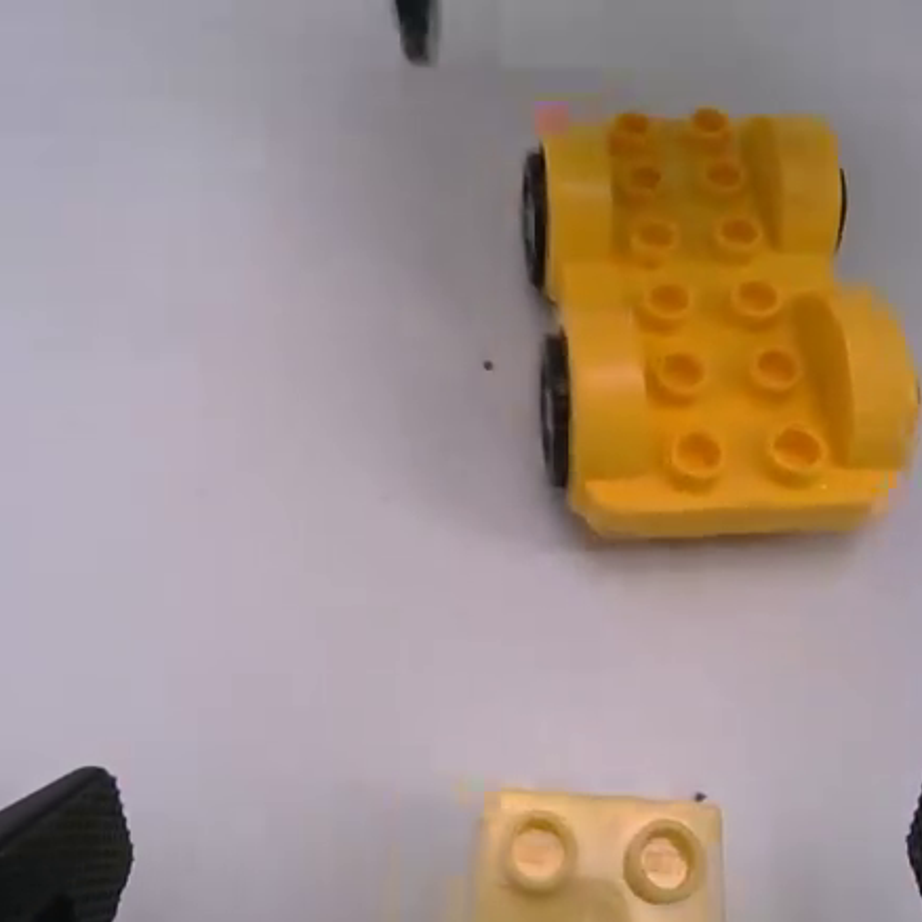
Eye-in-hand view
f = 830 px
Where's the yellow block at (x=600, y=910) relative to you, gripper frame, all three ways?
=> 10 millimetres to the right; 17 millimetres down; 0 millimetres back
